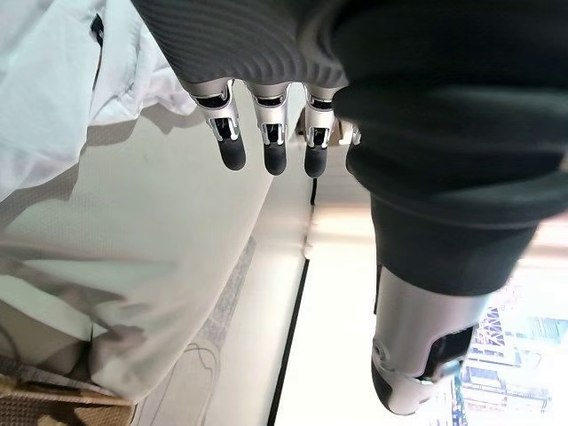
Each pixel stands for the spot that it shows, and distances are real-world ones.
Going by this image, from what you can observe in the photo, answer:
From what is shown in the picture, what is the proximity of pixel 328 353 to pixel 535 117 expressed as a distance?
2.187m

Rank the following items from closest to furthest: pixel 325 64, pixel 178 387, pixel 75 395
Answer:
pixel 325 64 → pixel 75 395 → pixel 178 387

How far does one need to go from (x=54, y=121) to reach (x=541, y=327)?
100.83 inches

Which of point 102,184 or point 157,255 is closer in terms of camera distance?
point 102,184

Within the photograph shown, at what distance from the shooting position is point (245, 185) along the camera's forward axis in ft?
1.714

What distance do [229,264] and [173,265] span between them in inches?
5.10

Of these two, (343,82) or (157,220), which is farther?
(157,220)

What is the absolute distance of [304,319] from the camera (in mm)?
2211

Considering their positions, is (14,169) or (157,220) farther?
(157,220)

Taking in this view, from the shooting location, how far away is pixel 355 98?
0.062m

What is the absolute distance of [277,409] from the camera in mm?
1885

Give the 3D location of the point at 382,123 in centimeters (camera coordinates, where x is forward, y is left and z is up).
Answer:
(5.9, -2.0, 2.2)

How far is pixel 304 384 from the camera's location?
1.936 m

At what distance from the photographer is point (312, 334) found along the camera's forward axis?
6.991 ft

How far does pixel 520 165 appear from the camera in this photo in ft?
0.172

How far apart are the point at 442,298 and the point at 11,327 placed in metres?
0.496

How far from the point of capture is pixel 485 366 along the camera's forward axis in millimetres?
1778

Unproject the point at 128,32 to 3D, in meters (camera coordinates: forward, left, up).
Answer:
(0.219, 0.128, 0.156)

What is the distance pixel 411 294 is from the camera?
0.247 ft

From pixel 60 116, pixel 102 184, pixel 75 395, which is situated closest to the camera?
pixel 60 116

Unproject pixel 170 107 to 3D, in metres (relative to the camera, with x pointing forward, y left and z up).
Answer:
(0.318, 0.137, 0.139)

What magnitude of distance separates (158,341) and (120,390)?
0.148 metres

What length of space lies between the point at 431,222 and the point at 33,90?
24.6cm
